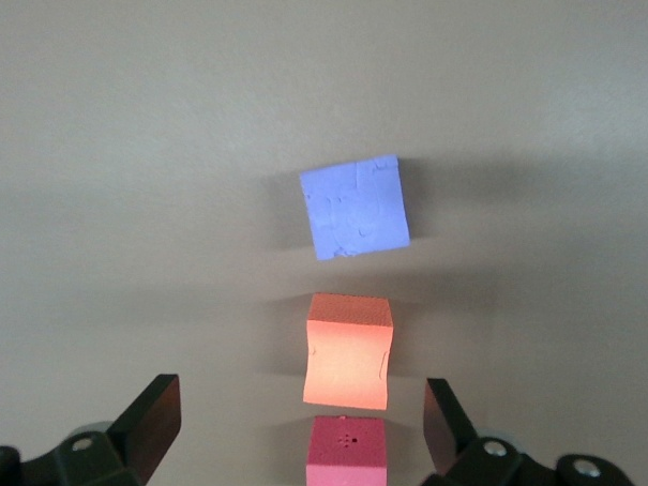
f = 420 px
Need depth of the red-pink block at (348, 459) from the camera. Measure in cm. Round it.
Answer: ~31 cm
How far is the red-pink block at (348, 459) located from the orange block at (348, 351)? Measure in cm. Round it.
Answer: ~9 cm
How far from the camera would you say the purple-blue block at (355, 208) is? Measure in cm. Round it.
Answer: ~26 cm
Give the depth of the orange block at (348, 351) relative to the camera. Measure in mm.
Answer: ~285 mm
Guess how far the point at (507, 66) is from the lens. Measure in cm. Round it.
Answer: ~29 cm
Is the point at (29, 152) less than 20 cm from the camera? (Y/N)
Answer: N
